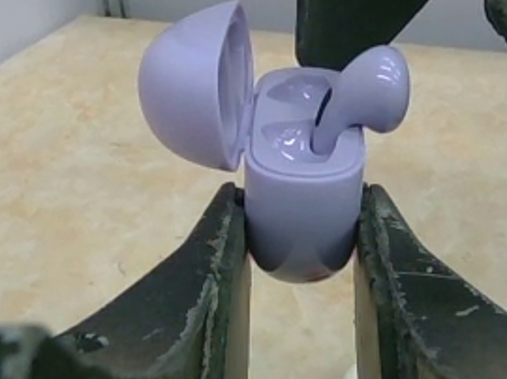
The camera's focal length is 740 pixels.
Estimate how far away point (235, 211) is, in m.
0.130
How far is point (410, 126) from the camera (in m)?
0.649
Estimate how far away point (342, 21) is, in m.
0.162
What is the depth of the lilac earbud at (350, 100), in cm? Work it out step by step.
Real size: about 1.7 cm
Edges: (317, 113), (408, 79)
Apparent size = sqrt((408 - 317)^2 + (113 - 79)^2) = 97 px
Distance = focal length * real size / apparent size = 740 * 1.7 / 97 = 13.0 cm
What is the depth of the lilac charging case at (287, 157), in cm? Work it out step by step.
Real size: about 4.8 cm
Edges: (180, 21), (353, 240)
Apparent size = sqrt((353 - 180)^2 + (240 - 21)^2) = 279 px
Distance = focal length * real size / apparent size = 740 * 4.8 / 279 = 12.7 cm
